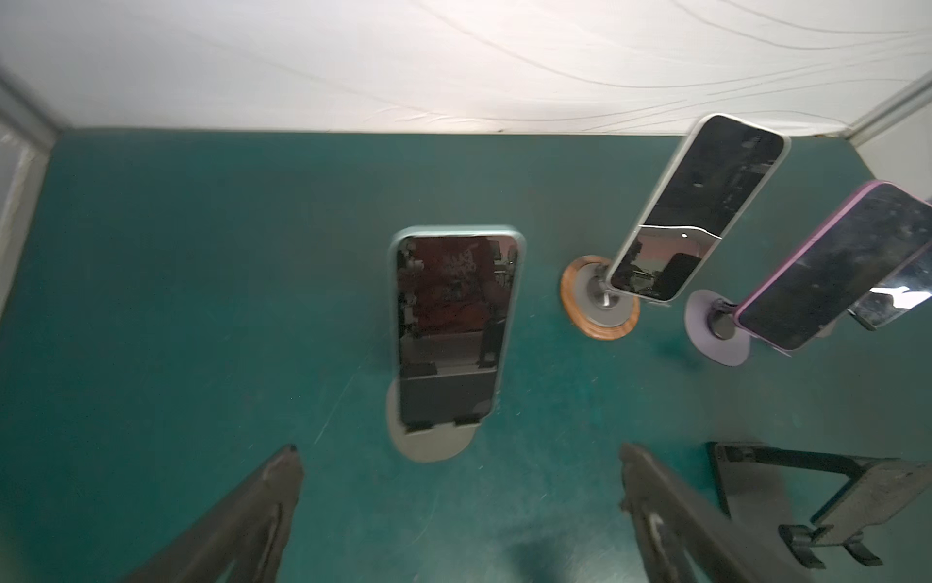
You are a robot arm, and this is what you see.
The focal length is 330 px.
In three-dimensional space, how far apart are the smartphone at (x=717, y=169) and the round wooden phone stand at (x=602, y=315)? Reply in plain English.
Roughly 163mm.
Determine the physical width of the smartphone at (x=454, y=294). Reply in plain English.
Roughly 71mm.
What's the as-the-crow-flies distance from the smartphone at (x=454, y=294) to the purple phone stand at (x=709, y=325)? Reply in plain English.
Estimated: 356mm.
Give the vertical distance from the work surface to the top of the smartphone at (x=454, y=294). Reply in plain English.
Its top is 180mm up.
